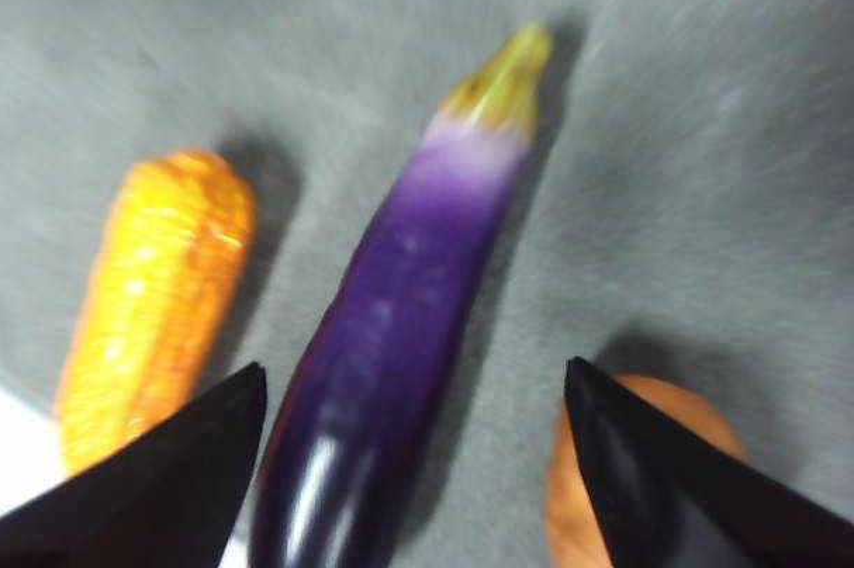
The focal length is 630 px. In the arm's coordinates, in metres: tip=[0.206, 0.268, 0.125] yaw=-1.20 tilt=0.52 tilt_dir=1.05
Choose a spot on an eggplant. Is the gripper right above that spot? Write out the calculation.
Eggplant: at (404, 302)
Where the gripper would land: (515, 323)
Gap right in the picture ≈ -0.023 m
Gap up in the picture ≈ 0.010 m
Picture right, in the arm's axes = (cos(yaw), sin(yaw)) = (cos(-1.20), sin(-1.20)) = (0.362, -0.932)
Picture up, in the arm's axes = (-sin(yaw), cos(yaw)) = (0.932, 0.362)
Move = gap right × picture right + gap up × picture up = -0.023 × (0.362, -0.932) + 0.010 × (0.932, 0.362) = (0.001, 0.025) m
Goal = tip + move = (0.206, 0.268) + (0.001, 0.025) = (0.207, 0.293) m
Length of the move = √(0.001² + 0.025²) = 0.025 m
Lined up (within 0.02 m)? 0.025 ≥ 0.02, so no
